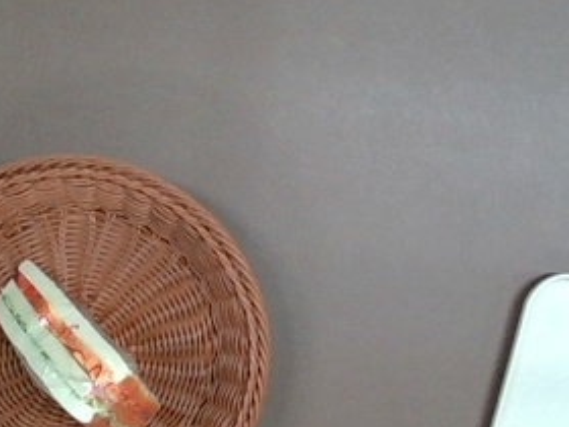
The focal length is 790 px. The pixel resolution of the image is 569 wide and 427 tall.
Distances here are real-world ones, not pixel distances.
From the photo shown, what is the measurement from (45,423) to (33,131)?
0.748ft

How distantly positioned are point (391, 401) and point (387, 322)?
2.66 inches

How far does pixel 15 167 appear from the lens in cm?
54.6

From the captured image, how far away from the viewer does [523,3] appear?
652 millimetres

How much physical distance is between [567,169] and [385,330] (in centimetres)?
19.5

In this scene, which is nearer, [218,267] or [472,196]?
[218,267]

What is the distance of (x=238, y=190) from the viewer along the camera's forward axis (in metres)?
0.624

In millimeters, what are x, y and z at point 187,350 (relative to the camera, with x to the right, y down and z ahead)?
(-76, 109, 612)

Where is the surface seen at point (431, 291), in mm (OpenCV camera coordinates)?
(119, 65, 652)

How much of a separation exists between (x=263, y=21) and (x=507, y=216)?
24.9 centimetres

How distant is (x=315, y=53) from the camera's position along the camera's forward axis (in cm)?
62.9

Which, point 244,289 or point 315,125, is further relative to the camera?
point 315,125

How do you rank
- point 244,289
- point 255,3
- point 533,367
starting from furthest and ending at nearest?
point 533,367 > point 255,3 > point 244,289

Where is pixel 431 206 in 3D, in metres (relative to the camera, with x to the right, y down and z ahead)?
(0.117, -0.004, 0.649)

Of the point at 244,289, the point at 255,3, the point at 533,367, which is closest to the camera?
the point at 244,289

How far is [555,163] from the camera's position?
66.3cm

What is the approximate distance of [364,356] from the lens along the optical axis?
2.122 feet

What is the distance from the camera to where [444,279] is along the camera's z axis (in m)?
0.653

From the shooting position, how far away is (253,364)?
580mm

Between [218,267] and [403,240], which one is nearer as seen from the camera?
[218,267]

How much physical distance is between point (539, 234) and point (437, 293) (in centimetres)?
9.6

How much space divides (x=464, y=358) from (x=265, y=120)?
0.255 m

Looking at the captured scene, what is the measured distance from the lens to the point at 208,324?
0.612m
